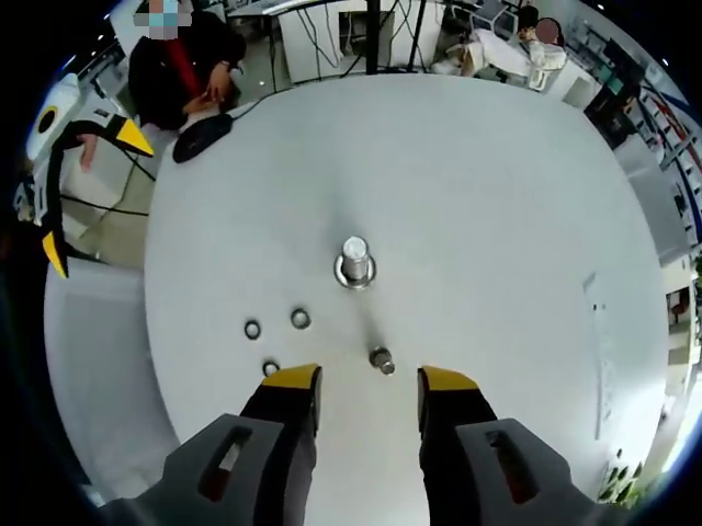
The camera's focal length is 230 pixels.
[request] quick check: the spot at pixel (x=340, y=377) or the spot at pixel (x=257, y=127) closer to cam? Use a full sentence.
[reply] Comparing the spot at pixel (x=340, y=377) with the spot at pixel (x=257, y=127), the nearer to the camera is the spot at pixel (x=340, y=377).
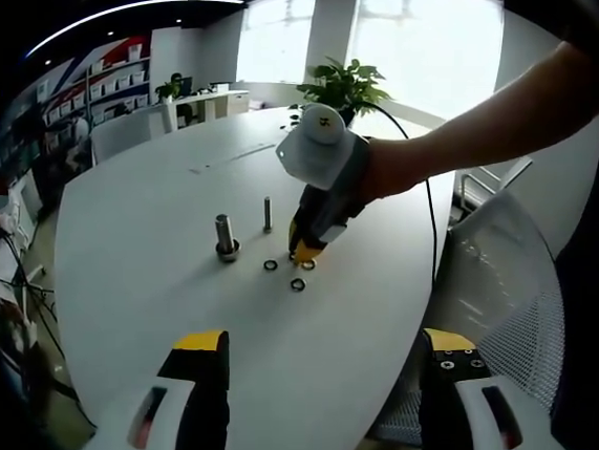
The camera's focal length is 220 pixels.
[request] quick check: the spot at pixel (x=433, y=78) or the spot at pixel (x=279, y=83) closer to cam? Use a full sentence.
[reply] Comparing the spot at pixel (x=433, y=78) with the spot at pixel (x=279, y=83), the nearer to the camera is the spot at pixel (x=433, y=78).
